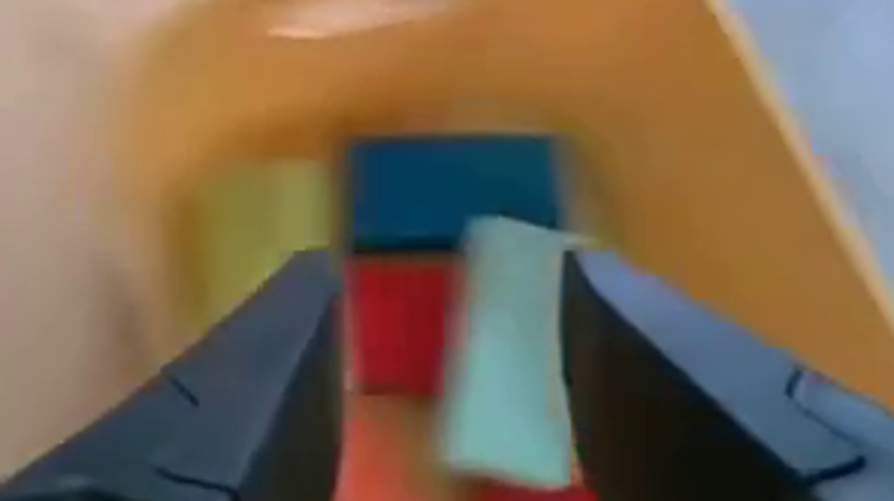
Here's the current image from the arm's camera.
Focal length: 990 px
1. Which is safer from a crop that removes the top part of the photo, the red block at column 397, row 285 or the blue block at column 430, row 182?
the red block
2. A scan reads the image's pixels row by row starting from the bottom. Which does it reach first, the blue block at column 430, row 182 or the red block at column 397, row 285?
the red block
